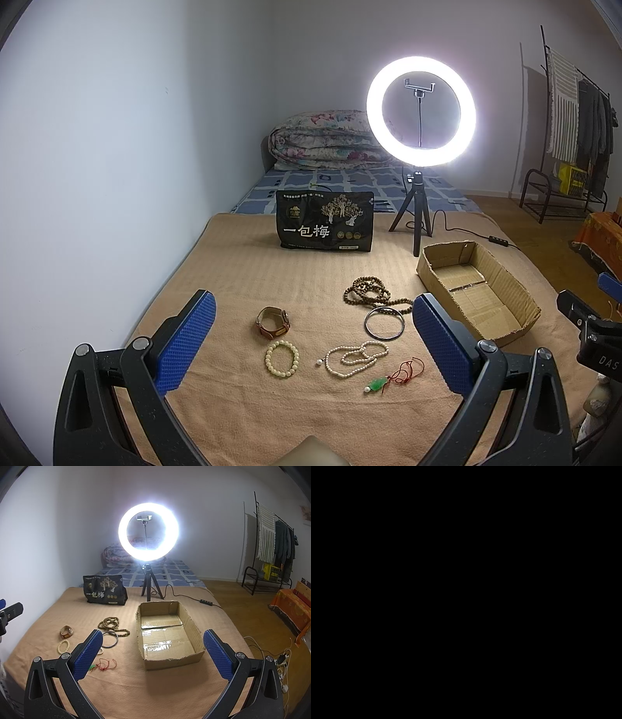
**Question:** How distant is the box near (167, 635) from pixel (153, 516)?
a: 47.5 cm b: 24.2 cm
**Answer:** a

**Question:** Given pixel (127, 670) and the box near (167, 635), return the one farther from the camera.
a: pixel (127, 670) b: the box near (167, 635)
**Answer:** b

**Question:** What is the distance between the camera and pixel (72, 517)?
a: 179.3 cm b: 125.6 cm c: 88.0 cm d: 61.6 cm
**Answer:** d

